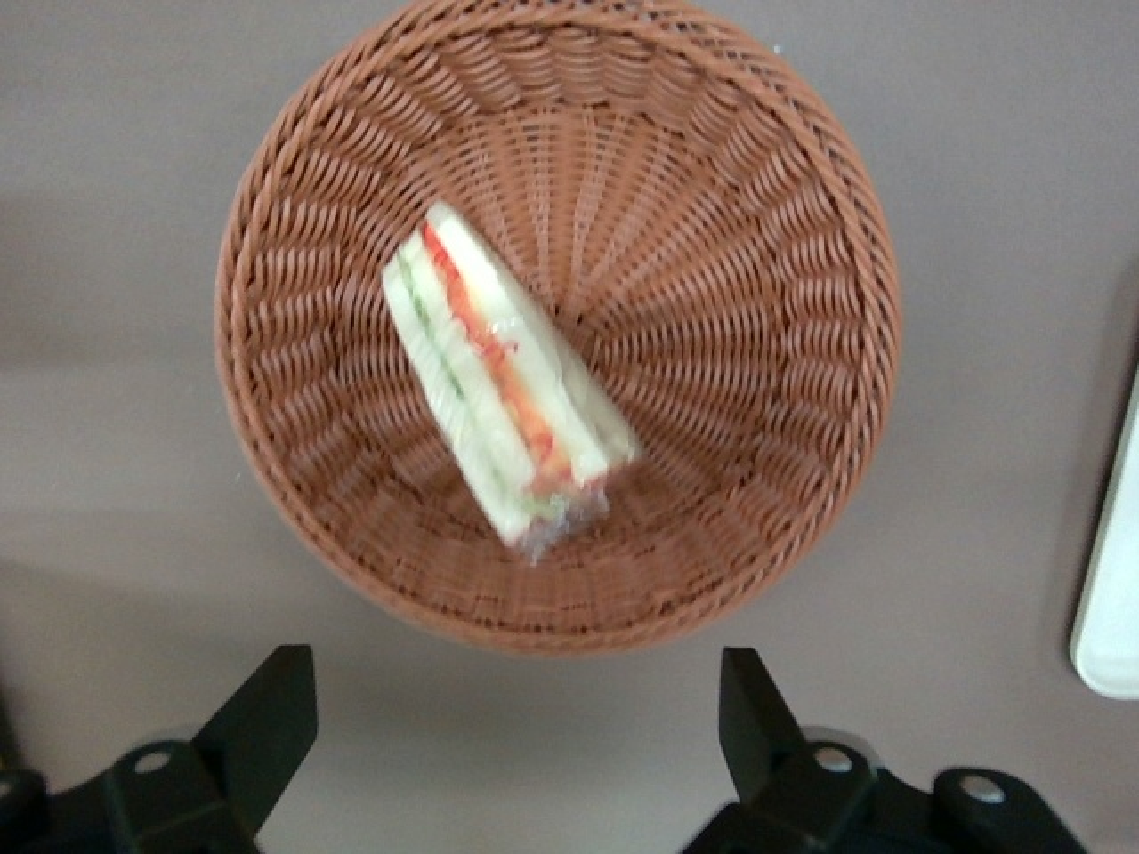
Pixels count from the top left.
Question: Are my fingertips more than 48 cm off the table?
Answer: No.

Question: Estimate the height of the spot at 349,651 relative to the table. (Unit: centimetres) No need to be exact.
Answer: Around 0 cm.

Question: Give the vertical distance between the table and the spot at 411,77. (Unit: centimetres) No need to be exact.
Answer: Around 4 cm.

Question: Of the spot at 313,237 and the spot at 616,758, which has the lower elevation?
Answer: The spot at 616,758.

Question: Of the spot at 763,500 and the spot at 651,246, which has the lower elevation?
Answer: The spot at 651,246.

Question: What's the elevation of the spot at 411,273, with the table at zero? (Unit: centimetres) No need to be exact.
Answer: Around 5 cm.

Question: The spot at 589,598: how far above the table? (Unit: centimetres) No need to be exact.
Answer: Around 4 cm.

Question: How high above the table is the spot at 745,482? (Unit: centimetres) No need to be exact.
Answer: Around 2 cm.

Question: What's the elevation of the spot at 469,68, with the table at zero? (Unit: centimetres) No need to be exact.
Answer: Around 4 cm.

